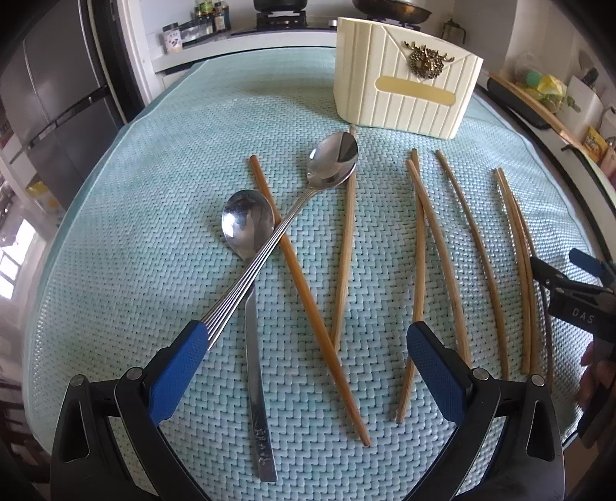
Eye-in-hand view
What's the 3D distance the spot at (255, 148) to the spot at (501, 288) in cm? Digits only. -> 25.7
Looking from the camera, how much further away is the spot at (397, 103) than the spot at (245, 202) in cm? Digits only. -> 5.9
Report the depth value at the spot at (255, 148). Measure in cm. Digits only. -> 21.8
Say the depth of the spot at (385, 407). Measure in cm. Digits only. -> 10.4
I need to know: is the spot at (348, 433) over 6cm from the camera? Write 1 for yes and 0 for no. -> 1
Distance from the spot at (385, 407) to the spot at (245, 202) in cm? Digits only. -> 14.9
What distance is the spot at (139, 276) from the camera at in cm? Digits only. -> 14.6
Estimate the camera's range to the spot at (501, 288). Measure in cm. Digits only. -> 13.9
